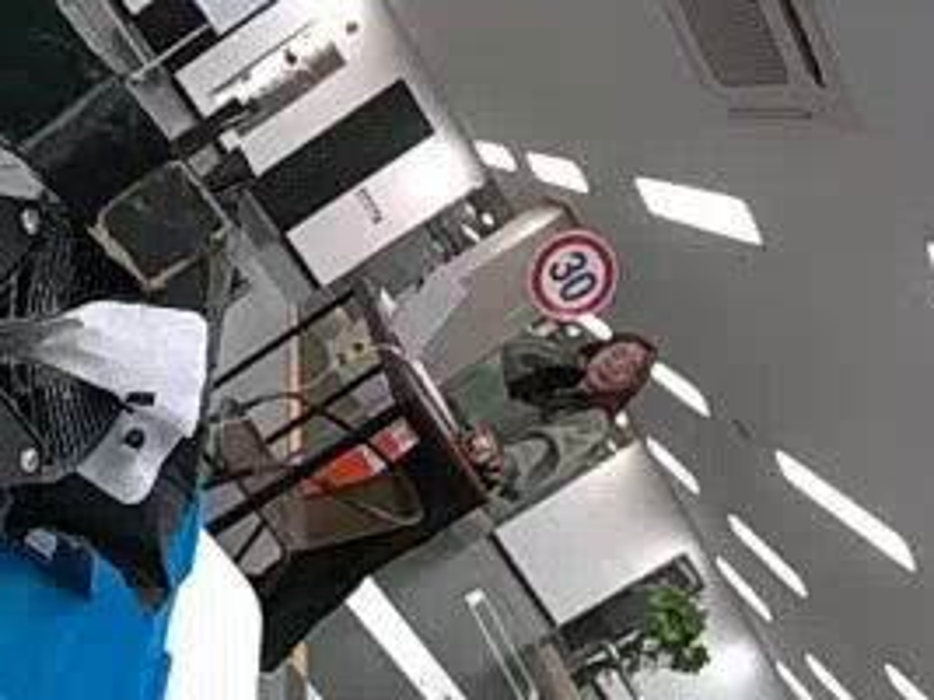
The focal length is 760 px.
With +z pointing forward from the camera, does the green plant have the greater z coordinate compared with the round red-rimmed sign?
yes
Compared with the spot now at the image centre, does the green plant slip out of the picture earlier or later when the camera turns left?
earlier
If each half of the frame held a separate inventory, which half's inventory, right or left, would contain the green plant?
right
